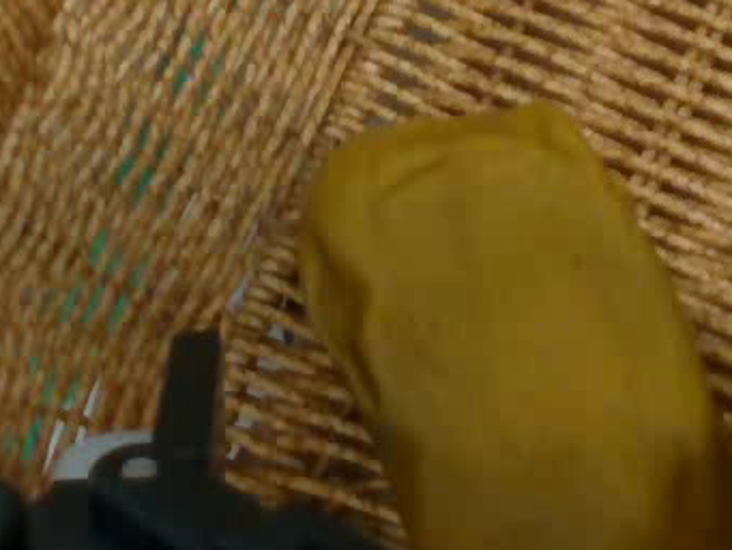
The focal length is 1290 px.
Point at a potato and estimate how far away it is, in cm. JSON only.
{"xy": [520, 329], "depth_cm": 18.9}
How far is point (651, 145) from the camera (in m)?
0.242
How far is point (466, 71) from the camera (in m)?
0.251
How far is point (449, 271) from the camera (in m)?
0.194
